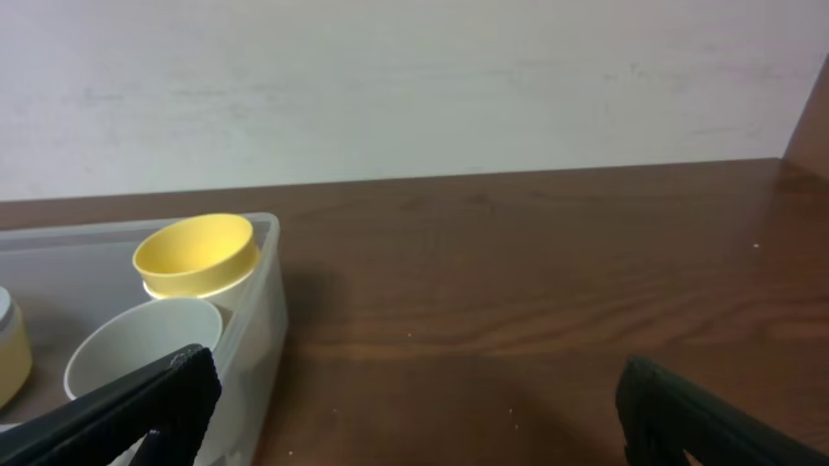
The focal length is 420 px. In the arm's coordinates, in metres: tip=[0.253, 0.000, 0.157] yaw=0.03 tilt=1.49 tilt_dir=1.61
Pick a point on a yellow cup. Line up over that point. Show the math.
Yellow cup: pixel (197, 256)
Where the gripper would land: below the image
Offset right in the image ≈ -0.166 m
Offset up in the image ≈ 0.191 m
Image right, in the arm's axes = (cos(yaw), sin(yaw)) = (cos(0.03), sin(0.03)) = (1.000, 0.030)
Image up, in the arm's axes = (-sin(yaw), cos(yaw)) = (-0.030, 1.000)
Move = offset right × image right + offset up × image up = -0.166 × (1.000, 0.030) + 0.191 × (-0.030, 1.000) = (-0.172, 0.186) m
Target = tip + move = (0.253, 0.000) + (-0.172, 0.186) = (0.081, 0.186) m
Distance to move = √((-0.172)² + 0.186²) = 0.253 m
Lined up already (within 0.02 m)? 0.253 ≥ 0.02, so no
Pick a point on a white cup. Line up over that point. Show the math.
White cup: pixel (165, 324)
Where the gripper would land: below the image
Offset right in the image ≈ -0.159 m
Offset up in the image ≈ 0.127 m
Image right, in the arm's axes = (cos(yaw), sin(yaw)) = (cos(0.03), sin(0.03)) = (1.000, 0.030)
Image up, in the arm's axes = (-sin(yaw), cos(yaw)) = (-0.030, 1.000)
Move = offset right × image right + offset up × image up = -0.159 × (1.000, 0.030) + 0.127 × (-0.030, 1.000) = (-0.163, 0.122) m
Target = tip + move = (0.253, 0.000) + (-0.163, 0.122) = (0.090, 0.122) m
Distance to move = √((-0.163)² + 0.122²) = 0.204 m
Lined up already (within 0.02 m)? 0.204 ≥ 0.02, so no
